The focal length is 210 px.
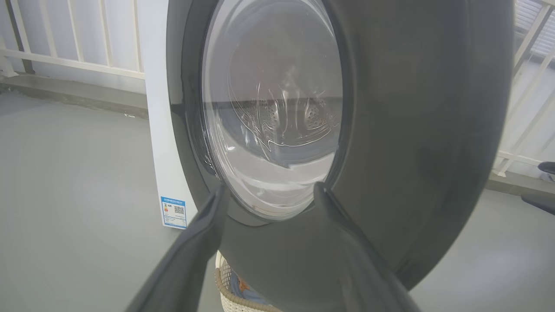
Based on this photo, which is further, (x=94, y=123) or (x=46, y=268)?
(x=94, y=123)

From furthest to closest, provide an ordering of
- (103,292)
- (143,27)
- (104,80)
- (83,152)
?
1. (104,80)
2. (83,152)
3. (103,292)
4. (143,27)

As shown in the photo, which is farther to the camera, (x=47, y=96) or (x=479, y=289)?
(x=47, y=96)

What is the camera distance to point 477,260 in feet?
2.587

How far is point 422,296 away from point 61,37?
2146mm

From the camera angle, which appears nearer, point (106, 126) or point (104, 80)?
point (106, 126)

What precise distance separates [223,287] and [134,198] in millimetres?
536

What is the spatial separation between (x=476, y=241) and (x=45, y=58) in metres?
2.552

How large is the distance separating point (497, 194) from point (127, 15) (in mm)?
2492

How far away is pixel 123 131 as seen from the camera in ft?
3.697

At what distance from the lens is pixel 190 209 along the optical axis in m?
0.587

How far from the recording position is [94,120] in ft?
3.841

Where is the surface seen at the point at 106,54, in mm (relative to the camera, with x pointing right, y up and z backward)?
(-1045, 680, -1232)

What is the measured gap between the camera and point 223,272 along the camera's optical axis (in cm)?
45.8

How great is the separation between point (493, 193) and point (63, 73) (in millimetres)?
2937

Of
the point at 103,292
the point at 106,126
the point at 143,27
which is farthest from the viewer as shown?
the point at 106,126

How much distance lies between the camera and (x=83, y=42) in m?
1.188

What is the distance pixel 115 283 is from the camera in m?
0.492

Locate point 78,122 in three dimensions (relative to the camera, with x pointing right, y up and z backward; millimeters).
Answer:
(-1096, 245, -1117)

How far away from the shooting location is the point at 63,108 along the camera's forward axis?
1.225 metres

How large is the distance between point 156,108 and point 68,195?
55.3cm

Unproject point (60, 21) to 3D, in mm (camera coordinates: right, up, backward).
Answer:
(-1254, 840, -1121)

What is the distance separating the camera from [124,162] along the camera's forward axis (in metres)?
0.897
